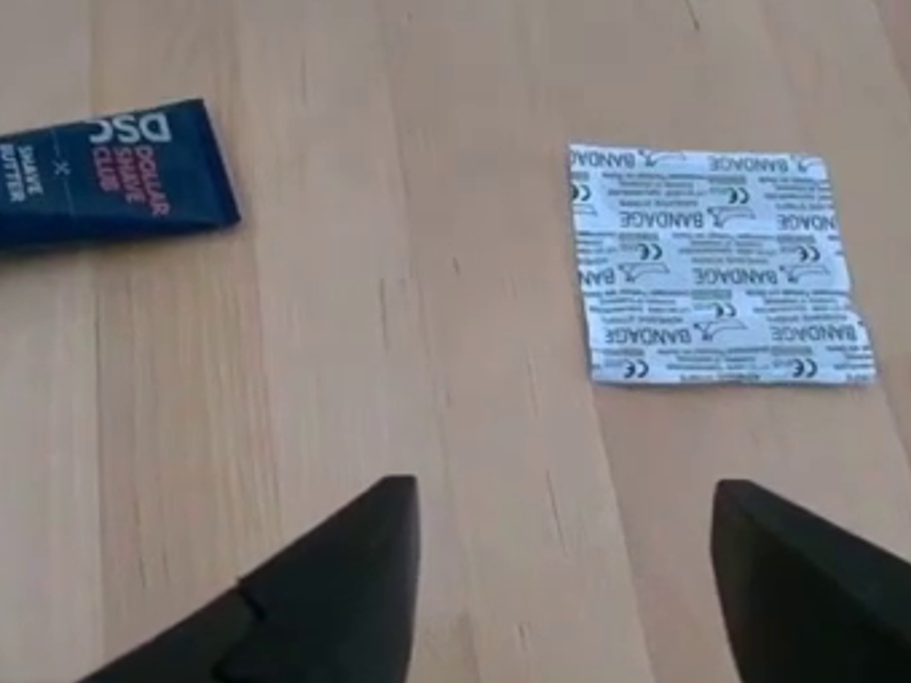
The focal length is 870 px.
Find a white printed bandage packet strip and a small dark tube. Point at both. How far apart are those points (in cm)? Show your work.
White printed bandage packet strip: at (708, 242), depth ≈ 28.2 cm
Small dark tube: at (108, 178), depth ≈ 25.0 cm
Offset in the image plane ≈ 18.1 cm
Depth offset = 28.2 − 25.0 = 3.2 cm
Straight-line distance = √(offset in the image plane² + depth offset²) = √(18.1² + 3.2²) = 18.4 cm
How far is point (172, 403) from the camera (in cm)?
24.4
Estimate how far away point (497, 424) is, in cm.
25.3
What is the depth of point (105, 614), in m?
0.223
